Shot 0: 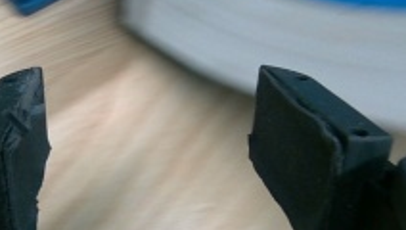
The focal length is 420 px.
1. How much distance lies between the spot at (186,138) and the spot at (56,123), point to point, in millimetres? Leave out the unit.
50
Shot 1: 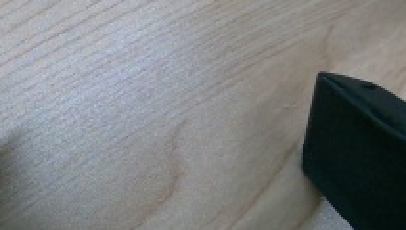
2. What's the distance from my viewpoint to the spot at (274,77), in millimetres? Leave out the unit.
117
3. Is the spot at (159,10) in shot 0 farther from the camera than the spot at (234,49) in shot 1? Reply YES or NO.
YES
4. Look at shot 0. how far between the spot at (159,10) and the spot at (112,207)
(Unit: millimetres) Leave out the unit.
78
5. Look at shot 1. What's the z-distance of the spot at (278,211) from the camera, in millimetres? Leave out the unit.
102
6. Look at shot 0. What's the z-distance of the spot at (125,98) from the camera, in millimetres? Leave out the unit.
159
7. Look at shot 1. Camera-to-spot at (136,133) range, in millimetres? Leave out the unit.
103
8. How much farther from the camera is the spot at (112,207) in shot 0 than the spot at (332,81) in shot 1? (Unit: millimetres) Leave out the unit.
52
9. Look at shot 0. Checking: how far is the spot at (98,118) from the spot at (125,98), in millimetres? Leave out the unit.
14
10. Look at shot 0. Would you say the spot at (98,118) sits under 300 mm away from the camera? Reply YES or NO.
YES
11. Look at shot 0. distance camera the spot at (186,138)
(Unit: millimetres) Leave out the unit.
163
